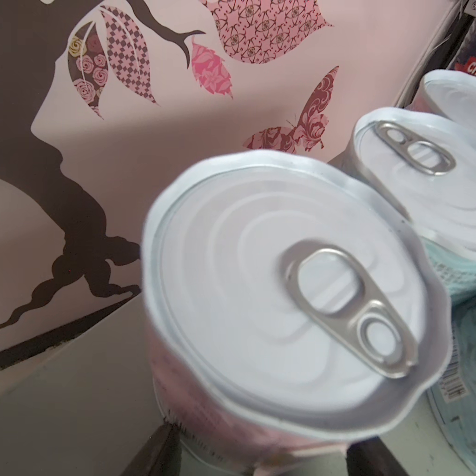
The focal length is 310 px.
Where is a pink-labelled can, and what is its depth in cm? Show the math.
Position in the image: (297, 303)
Opposite edges: (207, 159), (350, 444)
Apparent span = √((350 - 207)² + (444 - 159)²) = 319 px
Real span ≈ 7.7 cm
Depth = focal length × real span / apparent span = 310 × 7.7 / 319 = 7.5 cm
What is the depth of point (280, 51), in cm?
38.5
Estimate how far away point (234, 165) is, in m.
0.095
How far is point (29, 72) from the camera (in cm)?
26.0
